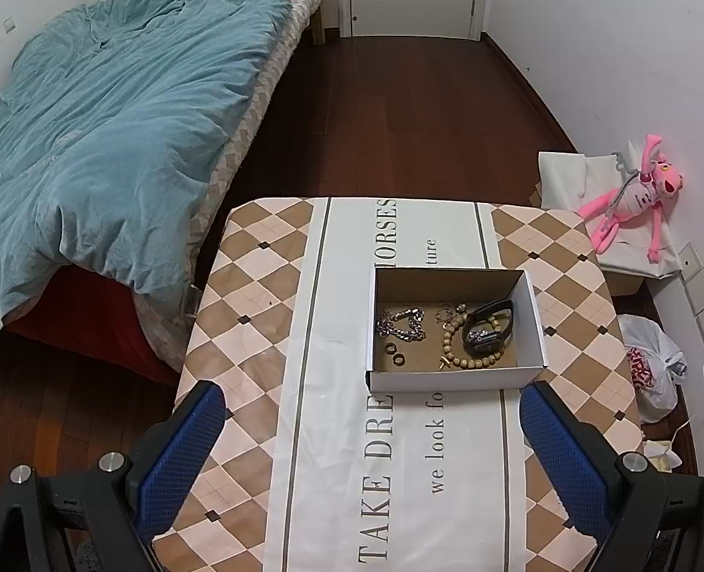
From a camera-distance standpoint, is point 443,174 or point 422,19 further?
point 422,19

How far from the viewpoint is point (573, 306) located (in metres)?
0.434

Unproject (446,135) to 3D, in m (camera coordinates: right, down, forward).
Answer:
(0.371, -0.598, 1.361)

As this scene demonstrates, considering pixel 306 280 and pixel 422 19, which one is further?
pixel 422 19

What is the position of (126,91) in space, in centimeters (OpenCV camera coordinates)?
(-52.1, -43.5, 64.8)

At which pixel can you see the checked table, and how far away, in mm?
(246, 302), 463 mm

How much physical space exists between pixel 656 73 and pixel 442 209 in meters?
0.837

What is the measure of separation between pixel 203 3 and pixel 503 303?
151.0 cm

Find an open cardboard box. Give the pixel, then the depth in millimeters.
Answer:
(534, 315), 356 millimeters

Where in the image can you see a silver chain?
(401, 323)

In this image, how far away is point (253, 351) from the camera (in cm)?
42.5

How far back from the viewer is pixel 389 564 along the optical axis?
29.0 centimetres

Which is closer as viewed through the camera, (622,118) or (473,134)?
(622,118)

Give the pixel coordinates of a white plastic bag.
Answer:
(652, 361)

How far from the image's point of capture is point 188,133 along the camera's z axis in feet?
1.663

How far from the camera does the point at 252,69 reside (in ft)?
2.327

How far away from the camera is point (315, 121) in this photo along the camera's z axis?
4.739 feet

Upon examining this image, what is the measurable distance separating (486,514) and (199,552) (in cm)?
30.4

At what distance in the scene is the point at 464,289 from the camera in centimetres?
42.2

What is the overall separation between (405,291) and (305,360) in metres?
0.141

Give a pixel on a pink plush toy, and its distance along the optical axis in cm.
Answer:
(640, 192), 72.5 cm

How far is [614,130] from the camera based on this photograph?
90.6cm

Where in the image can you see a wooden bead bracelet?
(466, 363)
